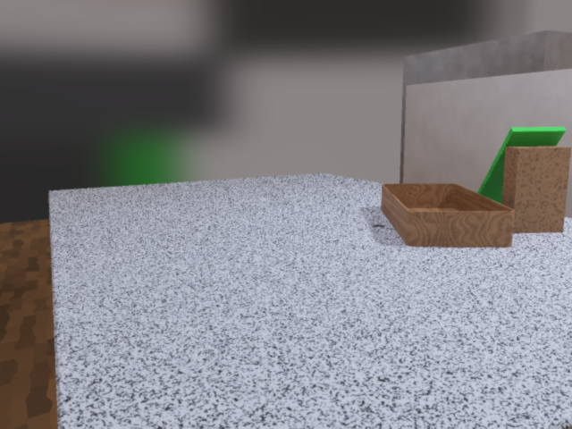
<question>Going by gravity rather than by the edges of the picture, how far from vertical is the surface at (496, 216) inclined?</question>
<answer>3 degrees</answer>
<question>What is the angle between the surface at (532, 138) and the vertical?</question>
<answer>42 degrees</answer>
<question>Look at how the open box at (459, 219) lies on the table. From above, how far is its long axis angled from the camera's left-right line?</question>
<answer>87 degrees</answer>
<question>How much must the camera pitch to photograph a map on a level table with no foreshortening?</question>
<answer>79 degrees</answer>
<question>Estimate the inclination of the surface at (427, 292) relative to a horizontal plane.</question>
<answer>0 degrees</answer>
